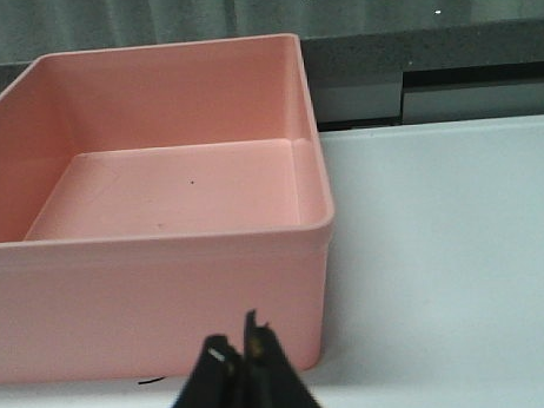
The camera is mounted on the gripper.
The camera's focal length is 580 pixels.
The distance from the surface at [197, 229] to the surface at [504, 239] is 22 cm.
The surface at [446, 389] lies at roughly 31 cm from the camera.
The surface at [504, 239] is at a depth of 42 cm.
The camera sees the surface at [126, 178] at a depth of 52 cm.
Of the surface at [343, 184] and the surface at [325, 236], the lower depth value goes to the surface at [325, 236].
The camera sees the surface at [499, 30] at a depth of 54 cm.
